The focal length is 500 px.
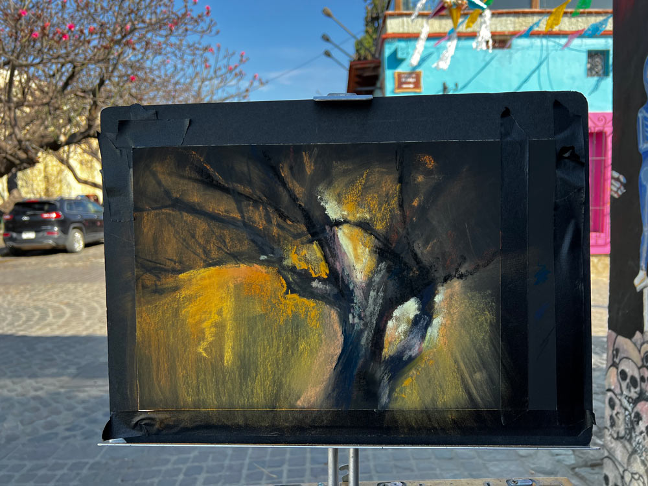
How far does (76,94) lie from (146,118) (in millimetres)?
13410

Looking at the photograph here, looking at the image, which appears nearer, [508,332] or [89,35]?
[508,332]

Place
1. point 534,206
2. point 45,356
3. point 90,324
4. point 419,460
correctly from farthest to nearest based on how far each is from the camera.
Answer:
point 90,324
point 45,356
point 419,460
point 534,206

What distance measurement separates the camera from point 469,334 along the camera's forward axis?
1.30 meters

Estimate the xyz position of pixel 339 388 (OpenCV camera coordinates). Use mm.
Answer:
(41, 390, 1331)

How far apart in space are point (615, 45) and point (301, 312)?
2.01 metres

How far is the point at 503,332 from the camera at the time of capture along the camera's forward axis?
128 cm

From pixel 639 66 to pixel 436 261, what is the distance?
149cm

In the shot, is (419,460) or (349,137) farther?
(419,460)

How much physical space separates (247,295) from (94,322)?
6.65 m

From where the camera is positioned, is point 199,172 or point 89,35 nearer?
point 199,172

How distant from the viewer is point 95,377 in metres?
4.88

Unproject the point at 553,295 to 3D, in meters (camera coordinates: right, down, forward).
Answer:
(0.58, 0.13, 1.25)

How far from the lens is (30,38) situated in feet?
35.7

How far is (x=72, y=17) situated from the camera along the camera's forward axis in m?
11.6

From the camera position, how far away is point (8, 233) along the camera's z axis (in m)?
14.7

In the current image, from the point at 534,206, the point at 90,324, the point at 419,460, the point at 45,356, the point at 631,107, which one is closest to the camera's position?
the point at 534,206

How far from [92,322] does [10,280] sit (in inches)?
205

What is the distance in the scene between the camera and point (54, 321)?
23.9 ft

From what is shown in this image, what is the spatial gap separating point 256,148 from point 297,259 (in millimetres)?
313

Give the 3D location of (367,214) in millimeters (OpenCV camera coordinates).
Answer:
(115, -76, 1312)

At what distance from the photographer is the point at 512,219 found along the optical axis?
127 centimetres

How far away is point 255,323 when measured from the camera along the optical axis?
1.35 m
